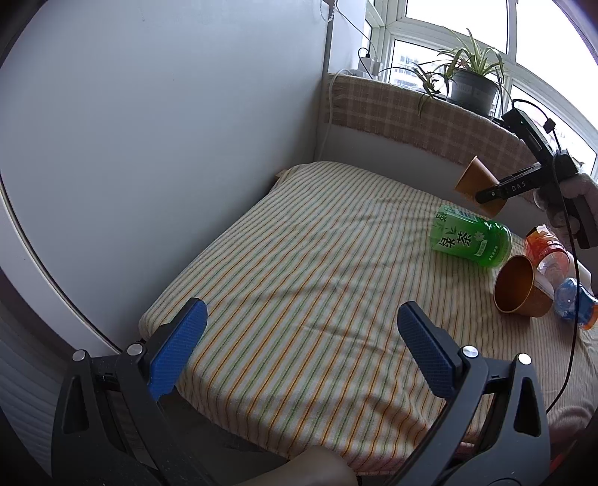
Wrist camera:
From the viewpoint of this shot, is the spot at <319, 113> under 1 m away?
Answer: yes
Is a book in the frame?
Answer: no
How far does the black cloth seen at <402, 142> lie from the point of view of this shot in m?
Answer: I don't see any black cloth in this image.
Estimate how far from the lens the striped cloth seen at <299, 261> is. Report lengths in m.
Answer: around 0.236 m
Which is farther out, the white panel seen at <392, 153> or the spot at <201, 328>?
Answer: the white panel seen at <392, 153>
